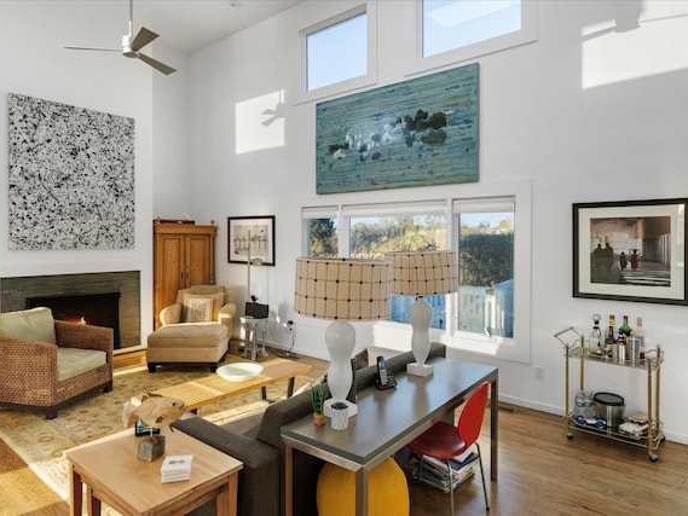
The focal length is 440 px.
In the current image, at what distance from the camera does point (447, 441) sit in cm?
253

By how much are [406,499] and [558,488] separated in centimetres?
127

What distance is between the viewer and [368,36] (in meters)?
5.29

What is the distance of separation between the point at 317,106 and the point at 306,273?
169 inches

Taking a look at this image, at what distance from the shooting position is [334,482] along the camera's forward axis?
2.07m

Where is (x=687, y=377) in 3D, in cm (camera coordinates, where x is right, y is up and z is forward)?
(268, -93, 346)

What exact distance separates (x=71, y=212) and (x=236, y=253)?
232cm

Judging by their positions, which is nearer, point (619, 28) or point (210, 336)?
point (619, 28)

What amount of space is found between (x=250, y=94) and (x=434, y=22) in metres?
3.03

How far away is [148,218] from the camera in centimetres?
619

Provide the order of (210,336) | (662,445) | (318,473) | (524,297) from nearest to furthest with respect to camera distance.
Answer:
(318,473)
(662,445)
(524,297)
(210,336)

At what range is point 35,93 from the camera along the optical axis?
5.08 meters

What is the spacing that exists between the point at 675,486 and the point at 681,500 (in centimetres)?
18

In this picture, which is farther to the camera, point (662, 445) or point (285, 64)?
point (285, 64)

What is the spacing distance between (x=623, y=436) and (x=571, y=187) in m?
2.07

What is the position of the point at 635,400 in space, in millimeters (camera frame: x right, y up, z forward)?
(2419, -1185, 3682)

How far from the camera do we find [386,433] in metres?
1.98

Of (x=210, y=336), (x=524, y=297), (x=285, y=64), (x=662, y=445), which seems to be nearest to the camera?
(x=662, y=445)

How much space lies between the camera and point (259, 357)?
233 inches

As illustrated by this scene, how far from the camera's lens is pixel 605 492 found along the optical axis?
2795 millimetres

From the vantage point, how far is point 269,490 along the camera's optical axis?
1.96m

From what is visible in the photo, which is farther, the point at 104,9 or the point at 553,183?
the point at 104,9

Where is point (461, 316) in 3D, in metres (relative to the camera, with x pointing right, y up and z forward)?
(1.25, -0.62, 4.71)
